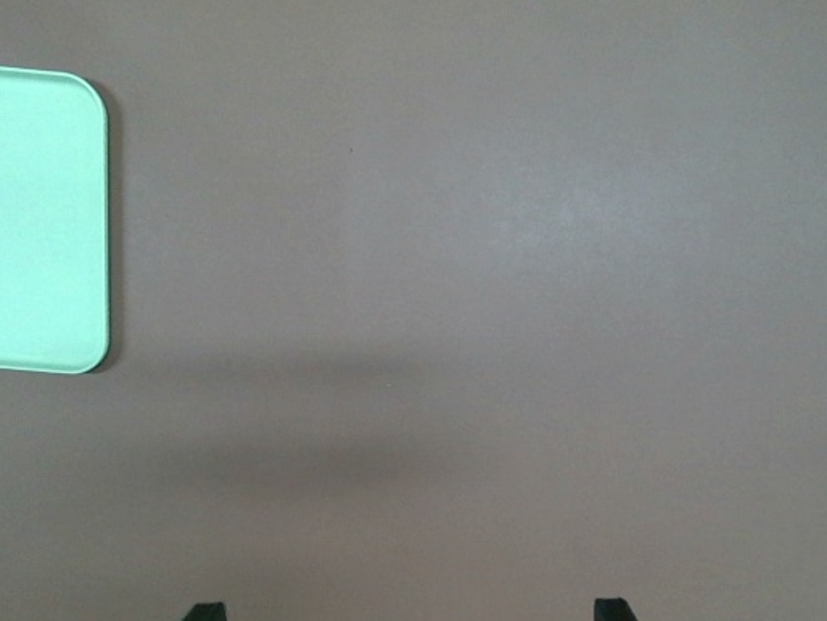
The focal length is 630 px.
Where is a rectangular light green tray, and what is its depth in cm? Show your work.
Position in the image: (21, 169)
Opposite edges: (21, 69), (21, 369)
Span in pixels = 369 - 69 = 300 px
Physical span ≈ 26.7 cm
Depth = focal length · physical span / span in pixels = 630 · 26.7 / 300 = 56.1 cm
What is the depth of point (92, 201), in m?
0.559
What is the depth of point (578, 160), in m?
0.555
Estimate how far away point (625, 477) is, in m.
0.604
